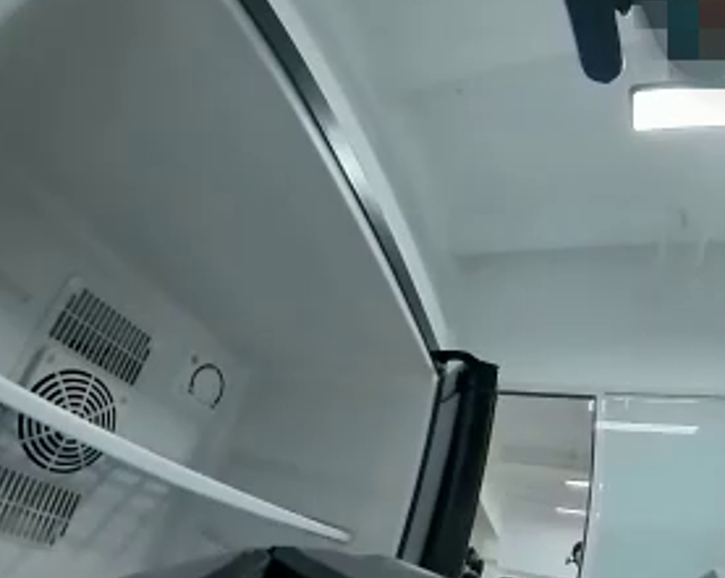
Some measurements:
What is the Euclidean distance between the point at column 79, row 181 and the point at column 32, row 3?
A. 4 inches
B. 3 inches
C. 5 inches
C. 5 inches
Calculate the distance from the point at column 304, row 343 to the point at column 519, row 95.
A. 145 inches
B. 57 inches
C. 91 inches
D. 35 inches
C. 91 inches
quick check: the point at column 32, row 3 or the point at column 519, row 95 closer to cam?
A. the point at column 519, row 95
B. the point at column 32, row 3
B. the point at column 32, row 3
